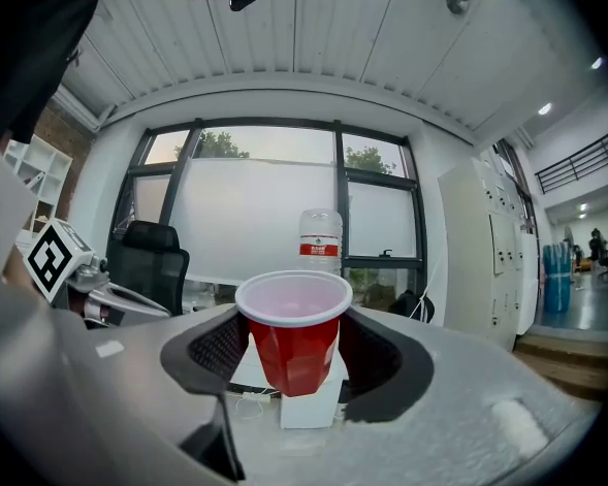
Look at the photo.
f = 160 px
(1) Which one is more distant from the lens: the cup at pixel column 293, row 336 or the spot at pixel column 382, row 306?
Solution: spot at pixel column 382, row 306
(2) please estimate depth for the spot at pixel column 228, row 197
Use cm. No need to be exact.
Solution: 130
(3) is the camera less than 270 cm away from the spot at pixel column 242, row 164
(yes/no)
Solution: Yes
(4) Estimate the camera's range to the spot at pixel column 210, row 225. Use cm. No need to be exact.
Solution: 127
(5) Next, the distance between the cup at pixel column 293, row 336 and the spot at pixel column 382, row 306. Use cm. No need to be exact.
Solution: 166
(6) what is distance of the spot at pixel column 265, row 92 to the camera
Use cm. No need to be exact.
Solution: 110
